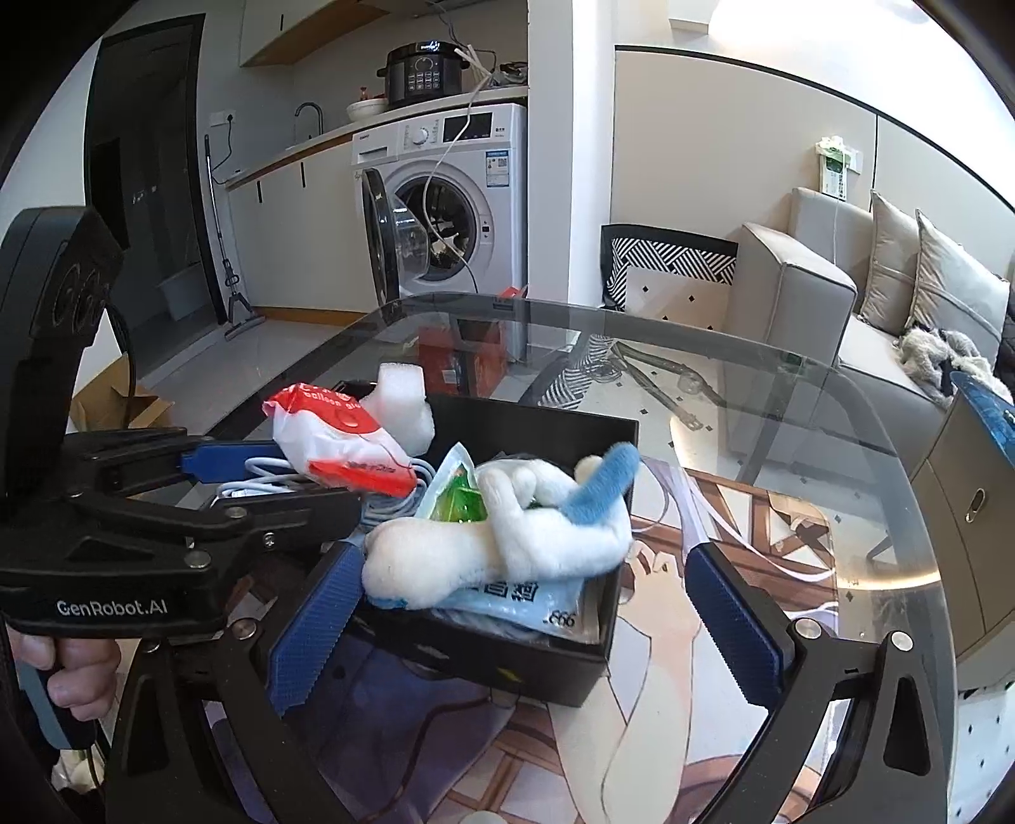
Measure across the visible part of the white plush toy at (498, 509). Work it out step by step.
Physical span ≈ 3.6 cm
Opposite edges: (490, 465), (512, 581)
Span in pixels = √((512 − 490)² + (581 − 465)²) = 118 px
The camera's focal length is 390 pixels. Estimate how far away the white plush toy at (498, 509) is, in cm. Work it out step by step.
Depth = focal length × physical span / span in pixels = 390 × 3.6 / 118 = 11.9 cm
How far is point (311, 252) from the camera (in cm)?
140.7
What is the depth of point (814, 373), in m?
0.40
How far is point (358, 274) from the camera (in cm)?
140.6
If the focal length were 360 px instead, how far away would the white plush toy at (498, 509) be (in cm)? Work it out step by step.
Depth = focal length × physical span / span in pixels = 360 × 3.6 / 118 = 11.0 cm
